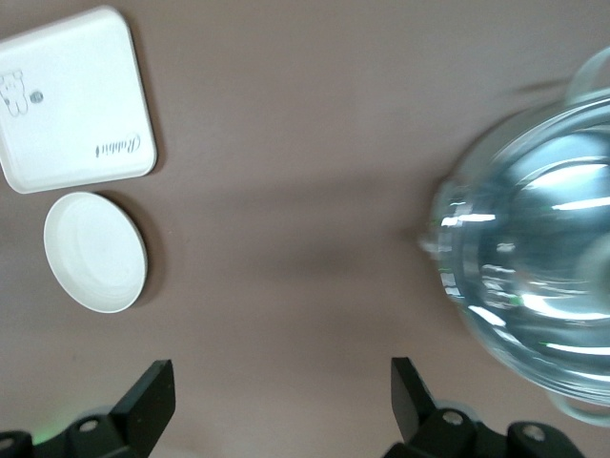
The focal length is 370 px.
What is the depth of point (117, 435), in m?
0.100
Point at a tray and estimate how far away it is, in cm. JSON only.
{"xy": [76, 100], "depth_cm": 53.7}
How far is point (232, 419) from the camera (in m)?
0.605
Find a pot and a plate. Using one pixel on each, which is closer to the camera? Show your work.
Pot: at (543, 258), depth ≈ 36.2 cm
Plate: at (96, 252), depth ≈ 61.0 cm
Comparison: 36.2 < 61.0
Answer: pot
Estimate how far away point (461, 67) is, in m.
0.383
